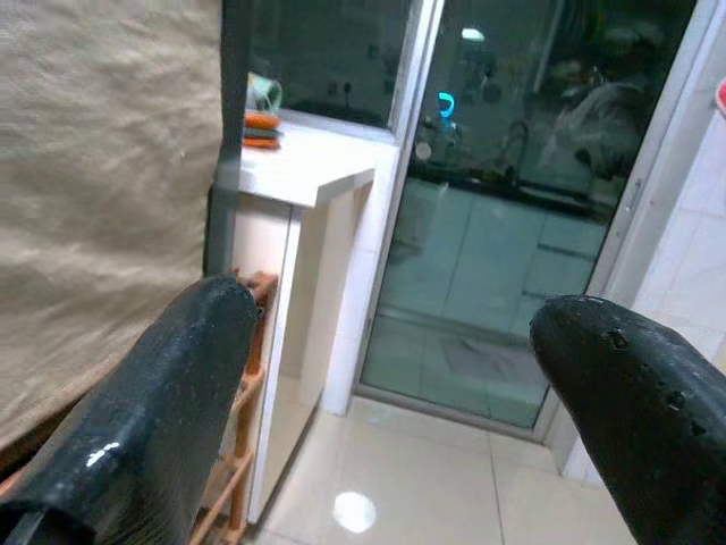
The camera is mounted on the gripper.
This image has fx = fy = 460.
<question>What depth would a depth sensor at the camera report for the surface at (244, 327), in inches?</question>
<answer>About 3.8 inches.</answer>
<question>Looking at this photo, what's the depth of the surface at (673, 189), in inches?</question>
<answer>38.0 inches, roughly.</answer>
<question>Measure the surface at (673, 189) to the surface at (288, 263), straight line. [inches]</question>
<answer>Looks like 32.7 inches.</answer>
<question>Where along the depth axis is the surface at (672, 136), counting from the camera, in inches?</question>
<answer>38.5 inches or so.</answer>
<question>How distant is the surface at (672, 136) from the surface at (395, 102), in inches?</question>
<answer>roughly 23.7 inches</answer>
